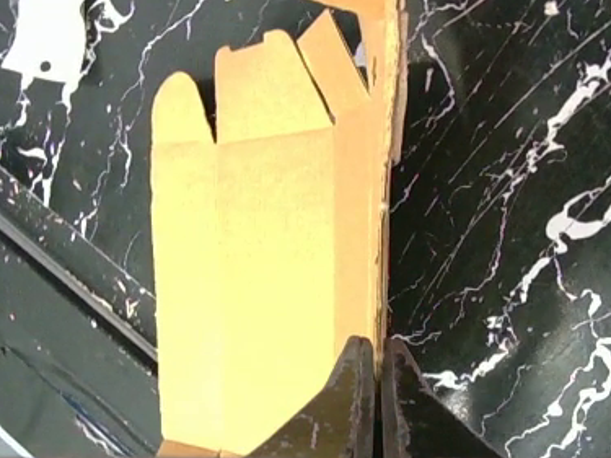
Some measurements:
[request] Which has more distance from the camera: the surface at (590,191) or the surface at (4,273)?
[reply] surface at (4,273)
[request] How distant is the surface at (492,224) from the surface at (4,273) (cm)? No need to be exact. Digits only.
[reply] 33
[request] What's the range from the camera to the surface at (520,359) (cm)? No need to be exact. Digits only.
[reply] 31
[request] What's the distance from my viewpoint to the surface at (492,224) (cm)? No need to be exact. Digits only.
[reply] 31
